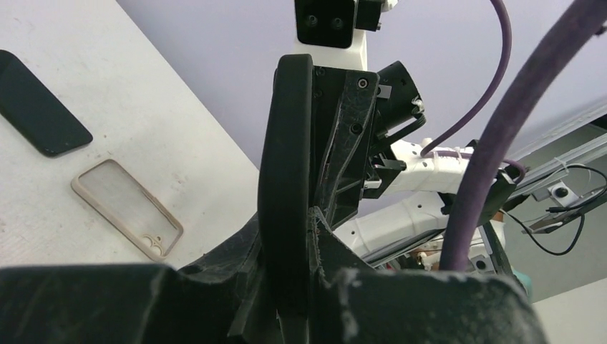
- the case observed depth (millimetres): 409
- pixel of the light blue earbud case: Can't see any light blue earbud case
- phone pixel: (286, 129)
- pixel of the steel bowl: Not in the image
